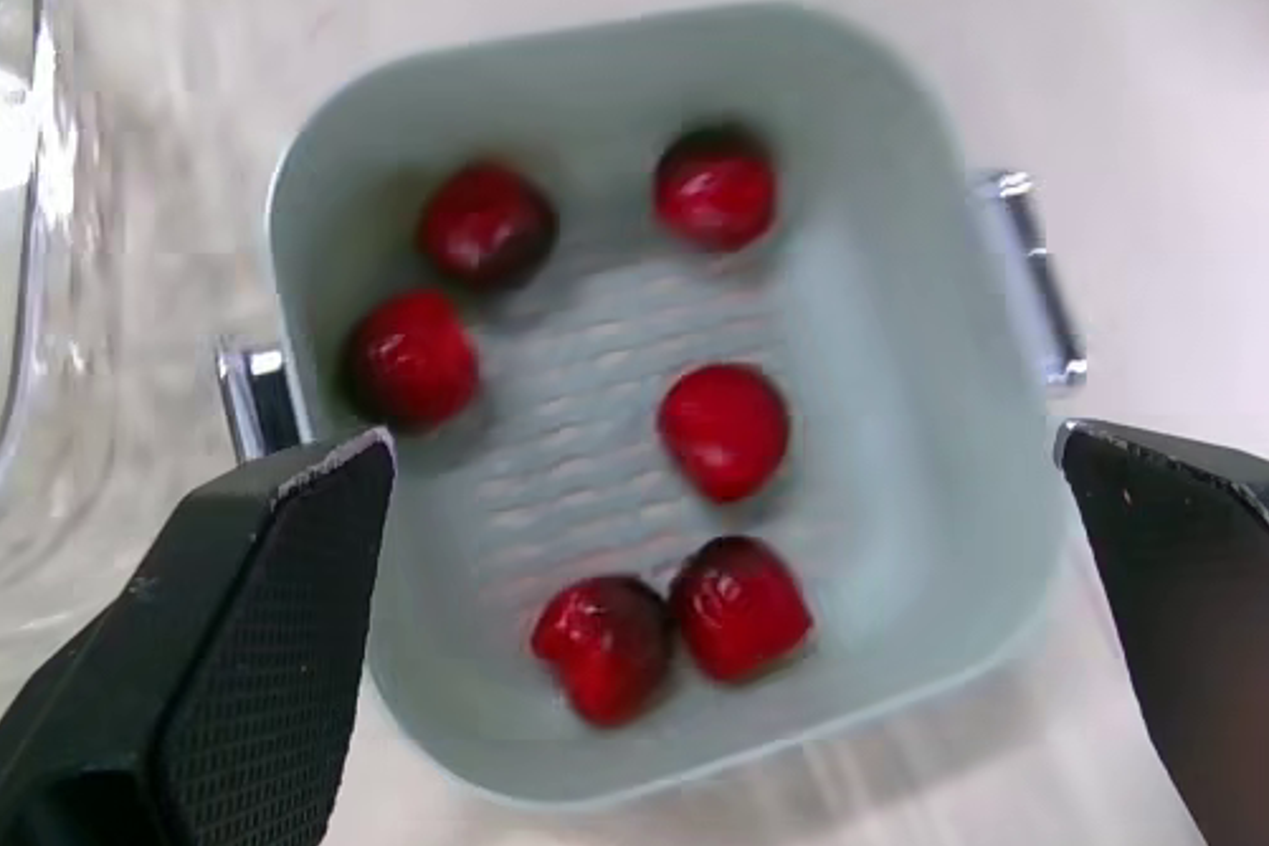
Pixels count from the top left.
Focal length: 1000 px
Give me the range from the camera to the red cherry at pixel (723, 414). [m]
0.237 m
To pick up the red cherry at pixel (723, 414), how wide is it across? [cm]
3.2 cm
